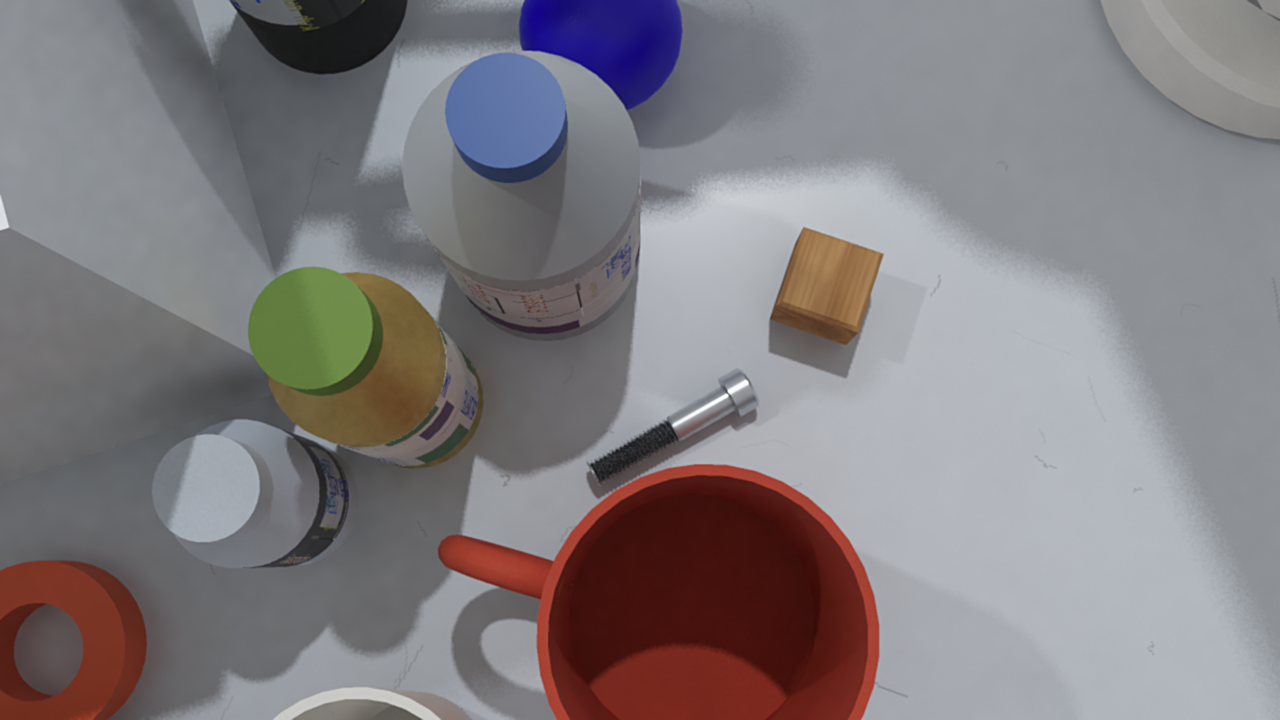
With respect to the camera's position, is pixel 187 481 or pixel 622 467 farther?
pixel 622 467

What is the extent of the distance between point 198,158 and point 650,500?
7.25 inches

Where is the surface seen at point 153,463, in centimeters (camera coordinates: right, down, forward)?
(-17.1, 3.6, 45.5)

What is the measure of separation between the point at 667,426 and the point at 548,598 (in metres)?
0.12

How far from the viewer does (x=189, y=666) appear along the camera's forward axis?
445 mm

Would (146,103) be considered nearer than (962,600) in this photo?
Yes

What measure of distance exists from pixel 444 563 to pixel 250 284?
120mm

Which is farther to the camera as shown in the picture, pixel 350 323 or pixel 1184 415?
pixel 1184 415

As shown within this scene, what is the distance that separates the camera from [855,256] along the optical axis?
43.7 cm

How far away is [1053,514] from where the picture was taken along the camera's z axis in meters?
0.45

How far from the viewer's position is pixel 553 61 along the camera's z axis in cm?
36.5

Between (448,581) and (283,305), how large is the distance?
16.5cm

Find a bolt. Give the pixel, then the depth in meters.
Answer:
[681, 424], 0.445 meters

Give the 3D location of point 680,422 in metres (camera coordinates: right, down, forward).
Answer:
(0.014, 0.022, 0.445)

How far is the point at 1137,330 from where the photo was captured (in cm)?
46.3

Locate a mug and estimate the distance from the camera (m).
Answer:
[696,603], 0.444 m

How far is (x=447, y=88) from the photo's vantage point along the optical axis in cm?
36.1

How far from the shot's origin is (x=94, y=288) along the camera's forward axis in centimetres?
29.0

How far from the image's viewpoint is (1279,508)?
0.45 m
